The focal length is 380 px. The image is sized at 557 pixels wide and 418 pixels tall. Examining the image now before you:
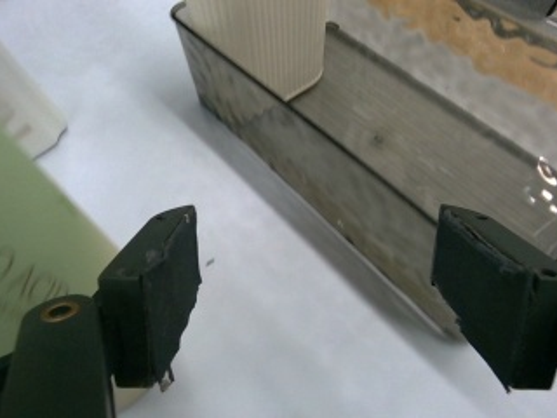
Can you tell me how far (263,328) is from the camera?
0.214 m

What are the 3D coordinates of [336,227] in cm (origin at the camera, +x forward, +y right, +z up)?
(23.6, 3.7, -1.1)

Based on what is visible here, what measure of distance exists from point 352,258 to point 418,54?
177mm

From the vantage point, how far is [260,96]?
209mm

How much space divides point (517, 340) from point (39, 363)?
0.265 ft

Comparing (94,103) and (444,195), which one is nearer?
(444,195)

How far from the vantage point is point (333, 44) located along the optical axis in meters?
0.335

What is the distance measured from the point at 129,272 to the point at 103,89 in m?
0.297

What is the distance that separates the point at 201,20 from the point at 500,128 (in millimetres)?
222

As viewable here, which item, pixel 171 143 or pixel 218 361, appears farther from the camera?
pixel 171 143

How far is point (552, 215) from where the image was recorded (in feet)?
0.797

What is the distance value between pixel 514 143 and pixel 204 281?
239mm

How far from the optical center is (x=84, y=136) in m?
0.293

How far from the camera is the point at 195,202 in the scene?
257 millimetres

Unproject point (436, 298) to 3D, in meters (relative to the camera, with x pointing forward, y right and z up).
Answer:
(0.190, 0.080, -0.046)

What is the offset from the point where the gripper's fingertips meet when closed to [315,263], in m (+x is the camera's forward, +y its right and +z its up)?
(0.119, 0.013, -0.025)

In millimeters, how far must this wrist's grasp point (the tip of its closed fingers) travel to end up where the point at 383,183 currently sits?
68

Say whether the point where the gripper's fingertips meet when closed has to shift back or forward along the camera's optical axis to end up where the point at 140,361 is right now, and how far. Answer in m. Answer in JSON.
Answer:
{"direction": "back", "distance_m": 0.041}

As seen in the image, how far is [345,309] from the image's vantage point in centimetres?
21.7

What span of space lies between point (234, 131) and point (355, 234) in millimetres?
122

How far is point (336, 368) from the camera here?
0.202 metres

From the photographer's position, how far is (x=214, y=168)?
271mm

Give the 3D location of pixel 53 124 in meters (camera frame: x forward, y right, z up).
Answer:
(0.280, -0.167, 0.063)

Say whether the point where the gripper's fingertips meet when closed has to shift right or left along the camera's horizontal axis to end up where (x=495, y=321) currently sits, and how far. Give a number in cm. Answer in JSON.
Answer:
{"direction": "right", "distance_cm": 3.4}

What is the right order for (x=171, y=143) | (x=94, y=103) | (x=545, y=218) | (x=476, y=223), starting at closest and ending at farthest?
(x=476, y=223)
(x=545, y=218)
(x=171, y=143)
(x=94, y=103)

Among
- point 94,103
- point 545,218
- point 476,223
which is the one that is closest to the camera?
point 476,223
